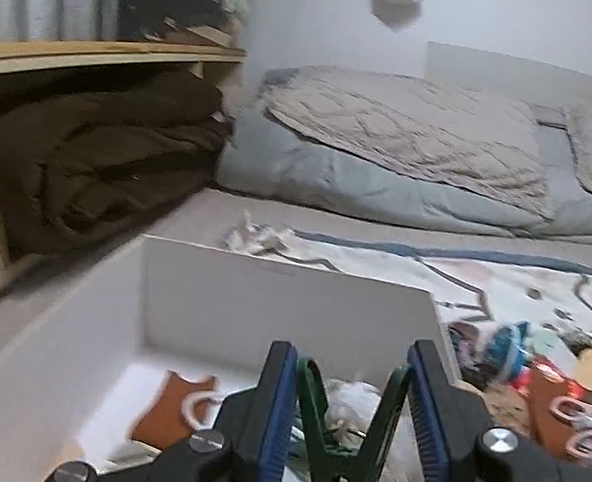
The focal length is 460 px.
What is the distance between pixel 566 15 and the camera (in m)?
1.107

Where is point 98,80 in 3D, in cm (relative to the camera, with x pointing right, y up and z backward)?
(-36.7, 28.9, -74.4)

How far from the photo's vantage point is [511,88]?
4.015 ft

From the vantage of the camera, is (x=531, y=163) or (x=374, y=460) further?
(x=531, y=163)

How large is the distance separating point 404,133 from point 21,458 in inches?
37.10

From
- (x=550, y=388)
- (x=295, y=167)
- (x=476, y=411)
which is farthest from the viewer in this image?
(x=295, y=167)

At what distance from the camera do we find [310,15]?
1.274m

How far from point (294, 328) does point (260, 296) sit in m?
0.041

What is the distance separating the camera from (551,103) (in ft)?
3.963

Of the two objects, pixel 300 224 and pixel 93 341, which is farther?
pixel 300 224

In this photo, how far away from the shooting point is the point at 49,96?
24.12 inches

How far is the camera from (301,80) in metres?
1.107

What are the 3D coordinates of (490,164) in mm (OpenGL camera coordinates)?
(437, 175, -954)

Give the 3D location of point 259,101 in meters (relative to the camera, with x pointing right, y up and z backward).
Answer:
(-0.084, 0.306, -0.978)

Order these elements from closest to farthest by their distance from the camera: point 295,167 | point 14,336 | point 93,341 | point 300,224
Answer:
1. point 93,341
2. point 14,336
3. point 300,224
4. point 295,167

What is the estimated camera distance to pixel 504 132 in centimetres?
102.1

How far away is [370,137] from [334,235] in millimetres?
263

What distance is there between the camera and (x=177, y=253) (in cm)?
39.8

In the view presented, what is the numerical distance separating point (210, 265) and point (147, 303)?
8.1 cm

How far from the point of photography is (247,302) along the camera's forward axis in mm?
400

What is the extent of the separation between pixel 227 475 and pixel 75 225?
0.525m

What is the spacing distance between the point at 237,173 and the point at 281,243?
308 millimetres
